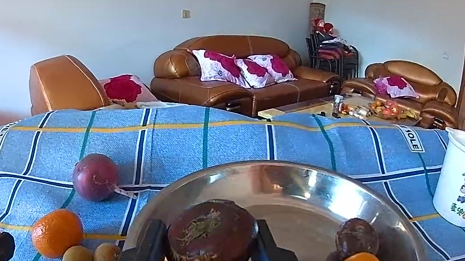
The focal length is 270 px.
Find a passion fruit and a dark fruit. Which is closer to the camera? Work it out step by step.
Passion fruit: pixel (95, 176), depth ≈ 26.2 cm
Dark fruit: pixel (357, 236), depth ≈ 19.4 cm
Depths: 19.4 < 26.2
Closer: dark fruit
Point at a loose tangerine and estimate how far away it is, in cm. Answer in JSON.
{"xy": [57, 233], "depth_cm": 19.1}
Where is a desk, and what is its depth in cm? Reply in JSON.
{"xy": [247, 140], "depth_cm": 31.7}
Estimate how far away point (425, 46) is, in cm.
261.1
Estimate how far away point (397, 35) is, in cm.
289.1
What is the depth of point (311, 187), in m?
0.27
